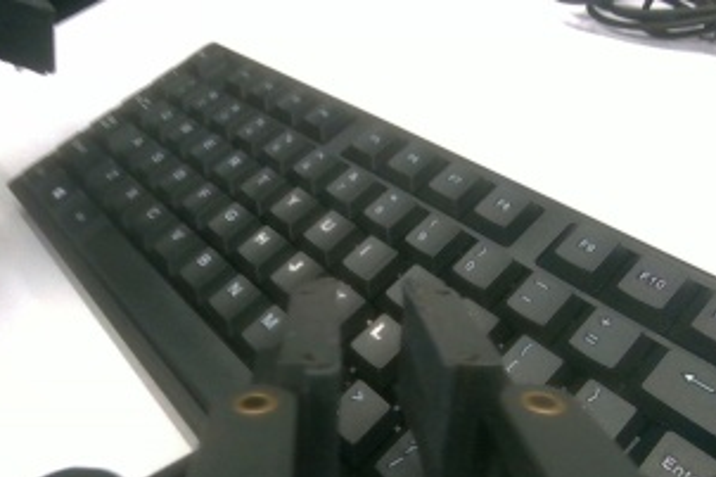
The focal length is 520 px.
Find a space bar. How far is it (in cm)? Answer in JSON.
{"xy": [212, 373], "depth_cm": 15.2}
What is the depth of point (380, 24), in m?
0.287
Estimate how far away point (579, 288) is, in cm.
14.4
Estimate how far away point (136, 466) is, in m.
0.160
